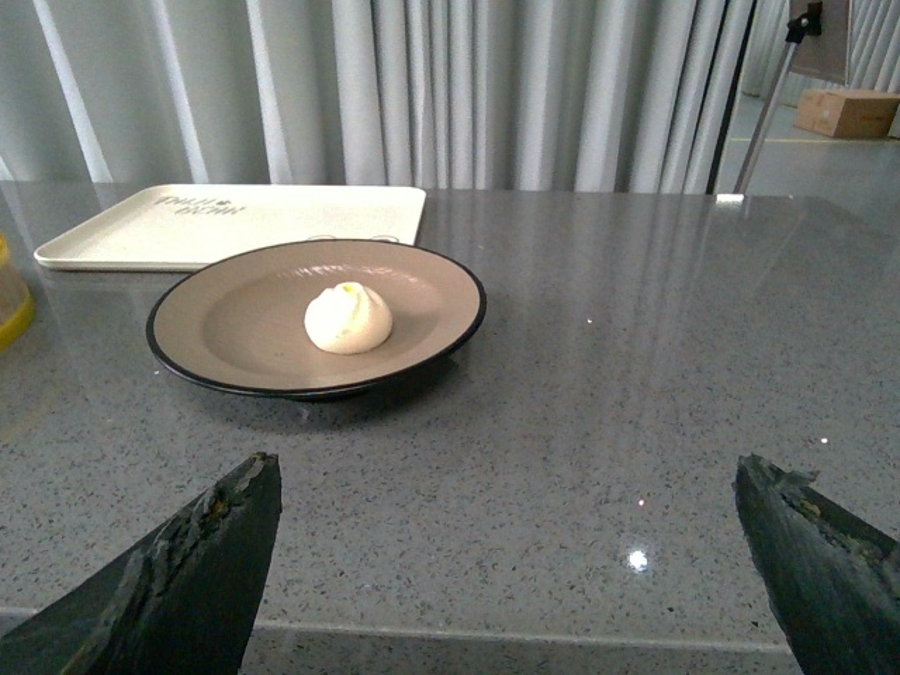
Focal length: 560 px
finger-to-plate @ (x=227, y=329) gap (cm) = 32.9
